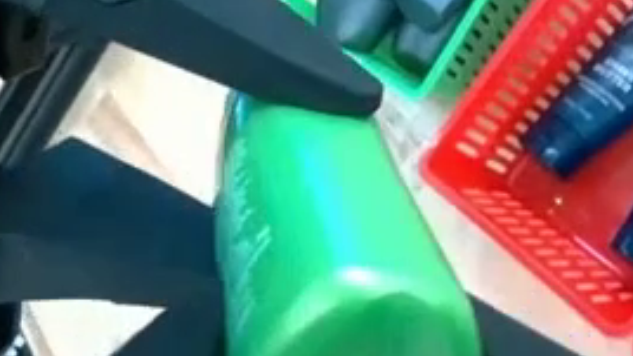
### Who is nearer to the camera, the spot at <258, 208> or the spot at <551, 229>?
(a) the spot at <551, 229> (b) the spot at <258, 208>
(b) the spot at <258, 208>

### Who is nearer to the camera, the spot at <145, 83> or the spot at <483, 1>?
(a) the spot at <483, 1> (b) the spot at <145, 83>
(a) the spot at <483, 1>

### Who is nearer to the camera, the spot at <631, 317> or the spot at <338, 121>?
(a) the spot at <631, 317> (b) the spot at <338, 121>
(b) the spot at <338, 121>

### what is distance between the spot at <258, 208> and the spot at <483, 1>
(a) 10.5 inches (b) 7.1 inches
(a) 10.5 inches

